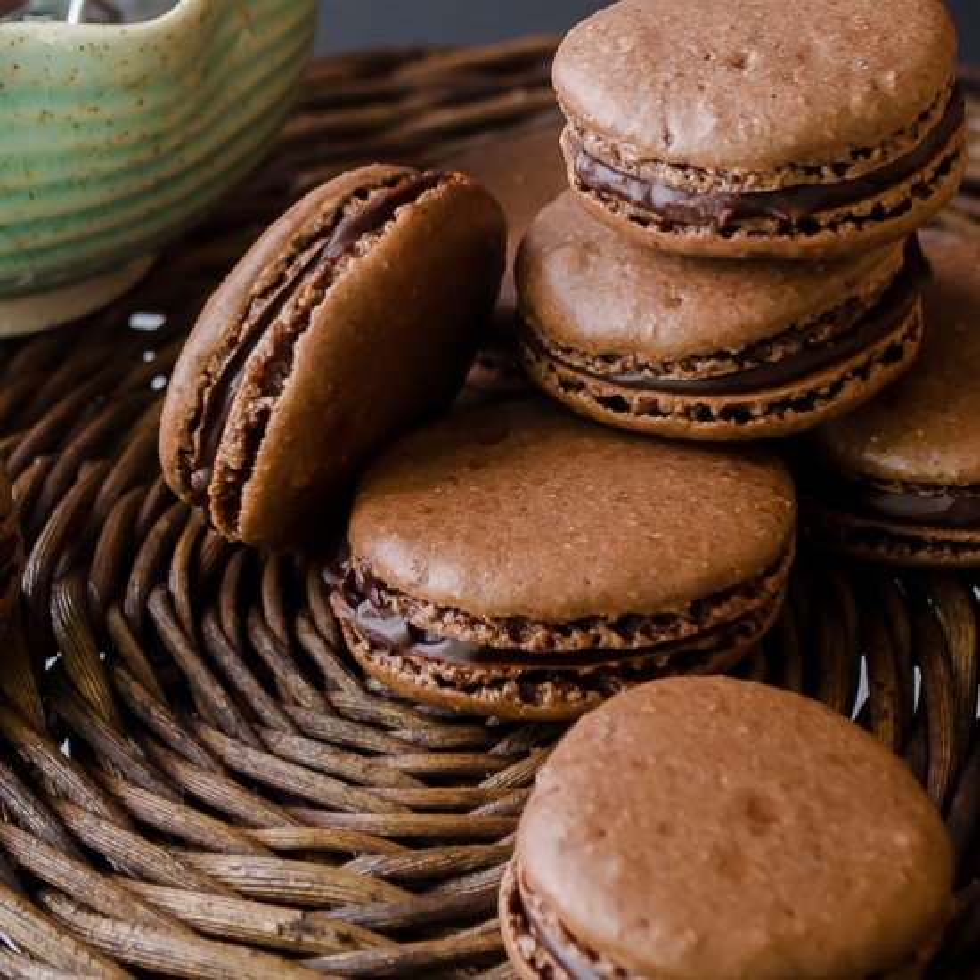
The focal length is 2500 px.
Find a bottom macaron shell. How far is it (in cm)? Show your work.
Pixel: (556, 685)
Edge pixels: (371, 674), (774, 624)
Size in the image = √((774 − 371)² + (674 − 624)²) = 406 px
Actual size ≈ 4.1 cm
Distance = focal length × actual size / size in the image = 2500 × 4.1 / 406 = 25.2 cm
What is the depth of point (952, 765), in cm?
24.9
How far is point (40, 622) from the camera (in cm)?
27.3
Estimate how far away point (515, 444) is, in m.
0.27
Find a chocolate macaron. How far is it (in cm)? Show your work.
Pixel: (558, 560)
Edge pixels: (330, 578), (793, 542)
Size in the image = √((793 − 330)² + (578 − 542)²) = 464 px
Actual size ≈ 4.7 cm
Distance = focal length × actual size / size in the image = 2500 × 4.7 / 464 = 25.3 cm
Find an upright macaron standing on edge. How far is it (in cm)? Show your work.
Pixel: (328, 348)
Edge pixels: (200, 508), (464, 177)
Size in the image = √((464 − 200)² + (508 − 177)²) = 423 px
Actual size ≈ 4.4 cm
Distance = focal length × actual size / size in the image = 2500 × 4.4 / 423 = 26.0 cm
